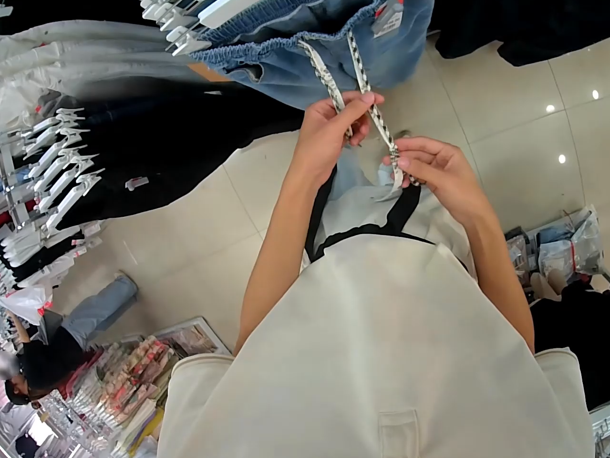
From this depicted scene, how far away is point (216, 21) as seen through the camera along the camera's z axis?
0.792ft

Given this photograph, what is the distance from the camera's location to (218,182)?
5.382 feet

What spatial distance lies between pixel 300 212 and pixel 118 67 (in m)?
0.494

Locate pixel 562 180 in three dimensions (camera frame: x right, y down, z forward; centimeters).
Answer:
(133.4, -26.5, 106.6)

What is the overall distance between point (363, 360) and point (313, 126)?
0.260 m

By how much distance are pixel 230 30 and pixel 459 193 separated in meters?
0.340

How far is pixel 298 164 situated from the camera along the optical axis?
0.341 metres

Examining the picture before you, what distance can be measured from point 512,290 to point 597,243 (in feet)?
4.373

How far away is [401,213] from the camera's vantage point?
0.396 m

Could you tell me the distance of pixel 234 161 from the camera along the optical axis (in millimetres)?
1557

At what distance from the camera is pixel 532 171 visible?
1091mm

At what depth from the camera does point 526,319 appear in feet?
1.065

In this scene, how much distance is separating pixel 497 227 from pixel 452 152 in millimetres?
116

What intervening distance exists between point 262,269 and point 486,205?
30.7cm

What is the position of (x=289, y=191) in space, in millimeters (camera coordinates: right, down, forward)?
(-20, -45, 354)

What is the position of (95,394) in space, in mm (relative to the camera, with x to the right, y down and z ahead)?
(-1405, 1046, 1307)

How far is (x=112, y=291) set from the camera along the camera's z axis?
2038 mm

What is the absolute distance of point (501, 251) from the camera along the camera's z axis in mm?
327
